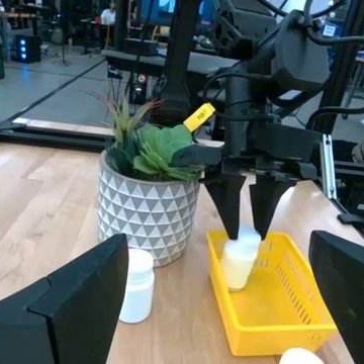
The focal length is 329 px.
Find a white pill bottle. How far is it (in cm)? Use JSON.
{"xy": [240, 259], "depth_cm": 38.5}
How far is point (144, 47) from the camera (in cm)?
132.3
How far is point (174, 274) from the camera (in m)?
0.427
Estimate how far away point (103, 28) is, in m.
4.805
